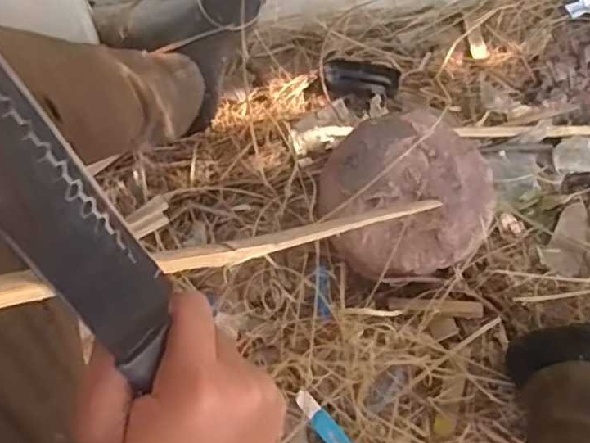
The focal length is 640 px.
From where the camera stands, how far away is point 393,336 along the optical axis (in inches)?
30.20

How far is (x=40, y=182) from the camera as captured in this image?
228 mm

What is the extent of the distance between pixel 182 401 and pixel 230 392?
0.02 meters

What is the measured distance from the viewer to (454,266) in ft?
2.64

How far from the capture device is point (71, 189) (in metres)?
0.24

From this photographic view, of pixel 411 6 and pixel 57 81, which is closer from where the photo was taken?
pixel 57 81

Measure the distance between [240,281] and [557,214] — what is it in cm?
44.3

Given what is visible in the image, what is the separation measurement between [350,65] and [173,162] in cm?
30.0

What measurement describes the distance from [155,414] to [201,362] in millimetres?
29

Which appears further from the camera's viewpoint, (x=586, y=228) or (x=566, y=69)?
(x=566, y=69)

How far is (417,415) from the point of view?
29.49 inches

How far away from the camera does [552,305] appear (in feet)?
2.63

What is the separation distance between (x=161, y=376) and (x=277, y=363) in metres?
0.49

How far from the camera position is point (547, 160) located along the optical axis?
0.89 metres

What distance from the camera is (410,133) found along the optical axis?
0.78 meters

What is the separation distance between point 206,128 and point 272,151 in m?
0.11

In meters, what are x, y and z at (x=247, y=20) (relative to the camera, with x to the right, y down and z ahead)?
(-0.060, -0.263, 0.850)

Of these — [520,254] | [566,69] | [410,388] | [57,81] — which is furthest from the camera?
[566,69]

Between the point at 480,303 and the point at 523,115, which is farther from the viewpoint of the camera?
the point at 523,115

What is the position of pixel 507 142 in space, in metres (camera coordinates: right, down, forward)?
(0.310, -0.115, 0.907)

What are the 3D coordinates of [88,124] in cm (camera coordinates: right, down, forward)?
(-21.2, -10.1, 69.1)

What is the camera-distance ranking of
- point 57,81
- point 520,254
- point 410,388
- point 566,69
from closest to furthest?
point 57,81, point 410,388, point 520,254, point 566,69

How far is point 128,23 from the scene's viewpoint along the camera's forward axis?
0.93m
